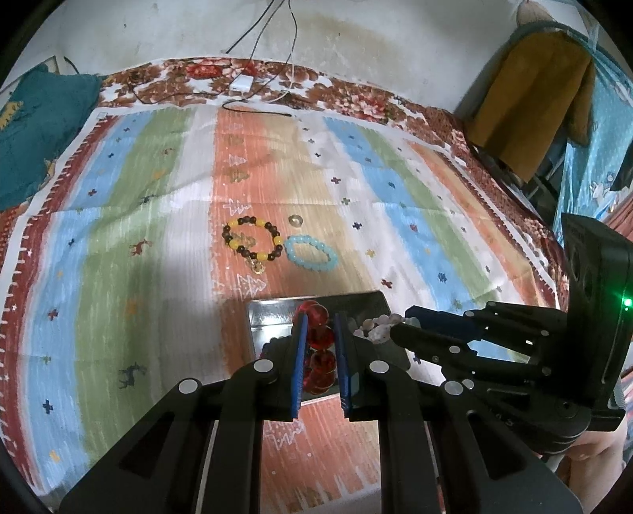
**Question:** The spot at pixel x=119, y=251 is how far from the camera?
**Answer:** 24.0cm

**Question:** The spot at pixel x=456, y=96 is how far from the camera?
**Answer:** 100.8cm

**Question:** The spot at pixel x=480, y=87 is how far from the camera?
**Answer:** 95.0cm

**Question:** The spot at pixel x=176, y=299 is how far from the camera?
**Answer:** 23.6cm

